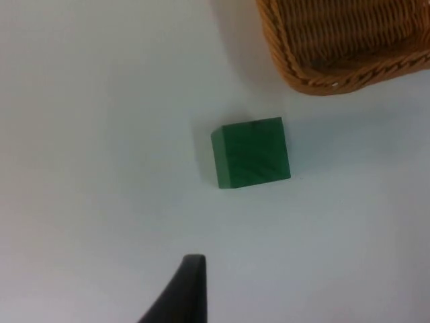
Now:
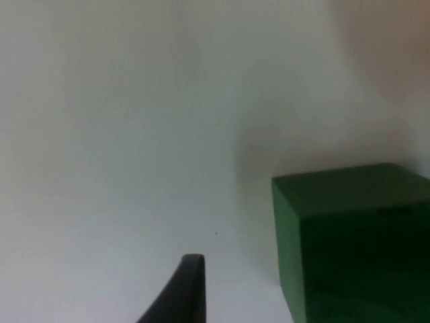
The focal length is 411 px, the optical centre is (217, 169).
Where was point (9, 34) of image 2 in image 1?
[88, 71]
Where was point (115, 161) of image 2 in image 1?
[137, 127]
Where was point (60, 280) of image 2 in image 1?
[109, 189]
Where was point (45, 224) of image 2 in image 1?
[102, 159]
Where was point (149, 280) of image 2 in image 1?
[154, 187]
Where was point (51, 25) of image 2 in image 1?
[108, 67]
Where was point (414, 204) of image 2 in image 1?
[264, 120]
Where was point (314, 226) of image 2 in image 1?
[228, 129]
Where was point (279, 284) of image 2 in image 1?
[218, 187]
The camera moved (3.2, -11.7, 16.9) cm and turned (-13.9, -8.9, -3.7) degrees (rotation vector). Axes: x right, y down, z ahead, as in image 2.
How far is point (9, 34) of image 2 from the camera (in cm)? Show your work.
Match in image 1: (88, 71)
Lens distortion: small
With the camera's turn undone = (88, 71) rotated by (13.9, 8.9, 3.7) degrees = (157, -44)
Shift in x = 157 - 9 = 148 px
Pixels from centre = 157 - 217 = -60 px
Depth = (focal length · move right - pixels from centre · move ahead) / shift = (411 · 3.2 - (-60) · 16.9) / 148 = (1315.2 - (-1014)) / 148 = 2329.2 / 148 = 15.7 cm
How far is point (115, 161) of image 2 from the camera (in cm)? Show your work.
Match in image 1: (137, 127)
Lens distortion: small
With the camera's turn undone = (137, 127) rotated by (13.9, 8.9, 3.7) degrees = (206, 20)
Shift in y = 20 - 161 = -141 px
Pixels from centre = 20 - 169 = -149 px
Depth = (focal length · move down - pixels from centre · move ahead) / shift = (411 · (-11.7) - (-149) · 16.9) / (-141) = (-4808.7 - (-2518.1)) / (-141) = -2290.6 / (-141) = 16.2 cm
